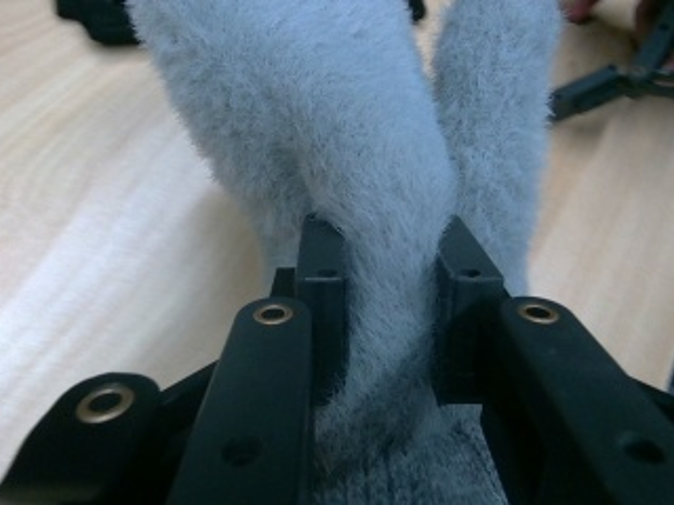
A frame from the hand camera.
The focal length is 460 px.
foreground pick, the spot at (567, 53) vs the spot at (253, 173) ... The spot at (253, 173)
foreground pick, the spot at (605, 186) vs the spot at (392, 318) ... The spot at (392, 318)
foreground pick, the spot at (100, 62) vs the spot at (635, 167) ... The spot at (100, 62)
